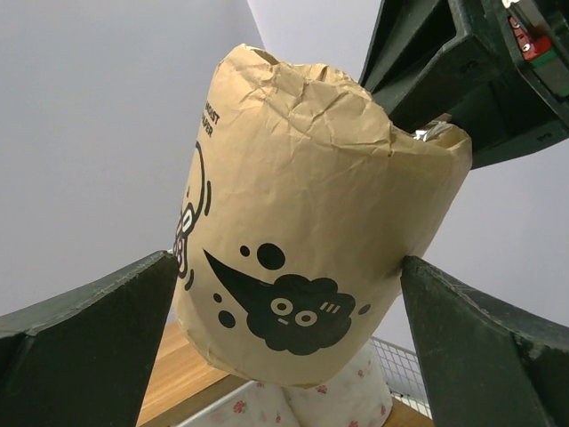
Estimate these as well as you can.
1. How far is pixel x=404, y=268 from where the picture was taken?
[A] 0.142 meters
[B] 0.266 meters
A
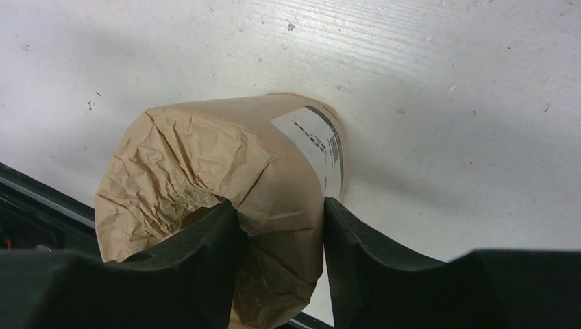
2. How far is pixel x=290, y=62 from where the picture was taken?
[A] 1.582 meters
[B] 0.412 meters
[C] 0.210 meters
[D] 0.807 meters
C
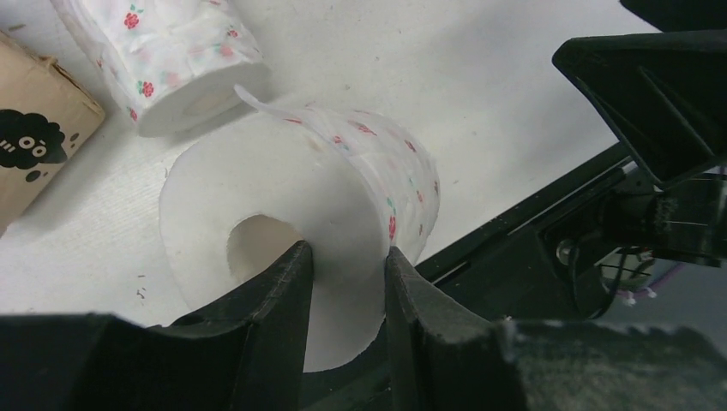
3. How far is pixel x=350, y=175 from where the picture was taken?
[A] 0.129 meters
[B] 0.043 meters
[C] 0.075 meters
A
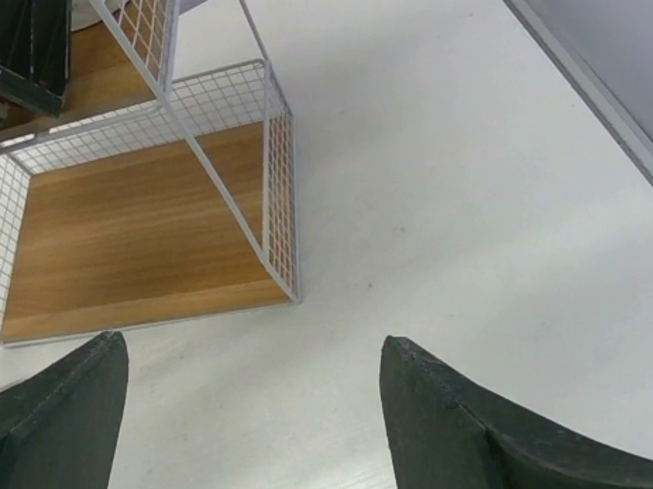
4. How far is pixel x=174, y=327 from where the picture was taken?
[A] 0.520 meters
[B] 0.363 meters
A
